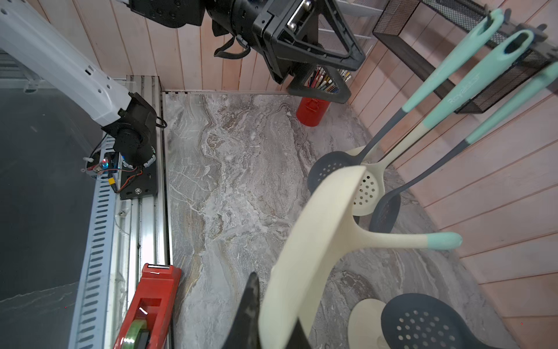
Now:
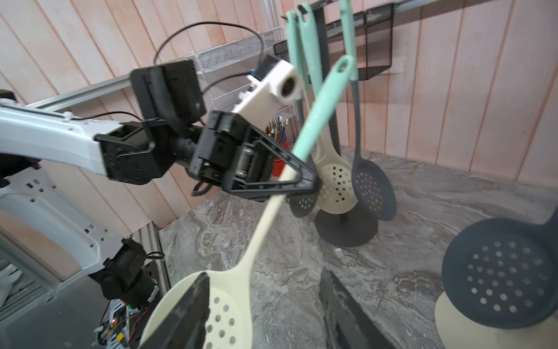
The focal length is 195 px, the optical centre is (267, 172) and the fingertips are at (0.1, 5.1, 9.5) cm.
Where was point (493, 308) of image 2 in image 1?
[403, 346]
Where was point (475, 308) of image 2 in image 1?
[392, 338]
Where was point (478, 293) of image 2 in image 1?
[400, 331]
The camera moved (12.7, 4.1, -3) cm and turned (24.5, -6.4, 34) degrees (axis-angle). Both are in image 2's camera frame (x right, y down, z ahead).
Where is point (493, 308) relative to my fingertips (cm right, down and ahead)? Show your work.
Match in image 1: (403, 346)
Lens distortion: small, but non-square pixels can throw off triangulation
Depth: about 19.2 cm
Right of the camera: about 22.2 cm
Down from the camera: about 12.5 cm
From the fingertips = (right, down, depth) - fingertips = (22.2, 12.5, 19.2) - (0.1, 5.1, 9.5) = (22.1, 7.4, 9.7) cm
Between the fingers? no
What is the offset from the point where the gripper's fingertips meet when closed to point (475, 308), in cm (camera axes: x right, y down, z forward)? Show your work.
Match in image 1: (392, 338)
Lens distortion: small, but non-square pixels can throw off triangulation
Depth: about 20.0 cm
Right of the camera: about 21.3 cm
Down from the camera: about 13.1 cm
From the fingertips = (right, down, depth) - fingertips = (21.3, 13.1, 20.0) - (0.1, 5.1, 9.5) = (21.2, 8.0, 10.5) cm
Between the fingers? no
